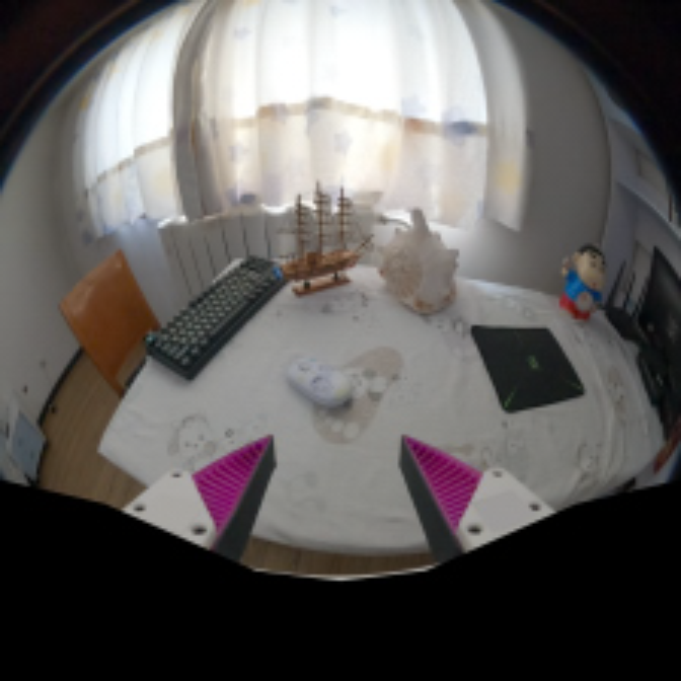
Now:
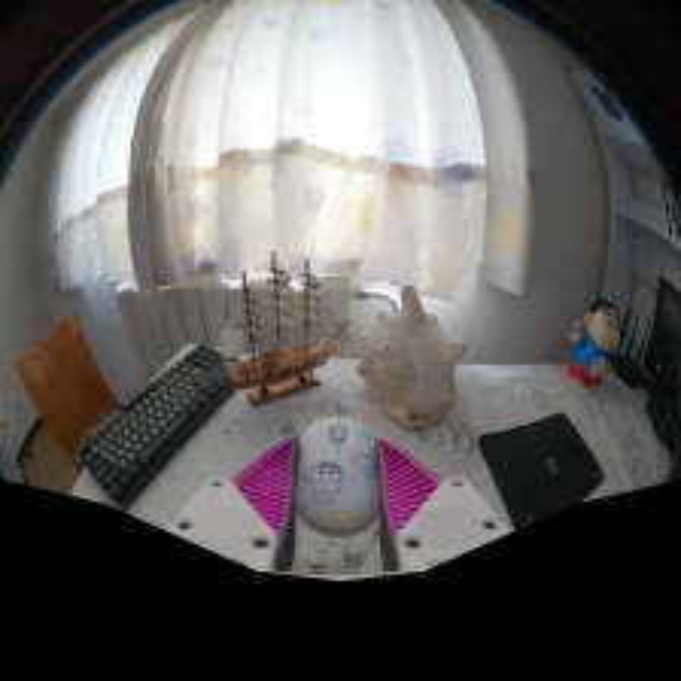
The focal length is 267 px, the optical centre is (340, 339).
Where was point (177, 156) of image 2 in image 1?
[218, 110]
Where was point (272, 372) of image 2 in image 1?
[314, 267]
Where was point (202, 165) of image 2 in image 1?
[239, 116]
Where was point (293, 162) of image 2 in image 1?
[324, 115]
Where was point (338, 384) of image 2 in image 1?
[364, 282]
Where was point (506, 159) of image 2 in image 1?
[507, 119]
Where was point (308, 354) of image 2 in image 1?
[341, 257]
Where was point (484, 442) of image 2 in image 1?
[475, 330]
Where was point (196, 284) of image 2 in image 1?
[238, 212]
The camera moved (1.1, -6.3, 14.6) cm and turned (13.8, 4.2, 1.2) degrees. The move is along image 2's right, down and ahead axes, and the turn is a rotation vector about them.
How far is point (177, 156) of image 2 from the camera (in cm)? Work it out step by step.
In image 1: (218, 110)
Lens distortion: too large to triangulate
Depth by eye ≈ 47.7 cm
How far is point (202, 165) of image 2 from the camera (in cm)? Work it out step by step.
In image 1: (239, 116)
Lens distortion: too large to triangulate
Depth by eye ≈ 56.6 cm
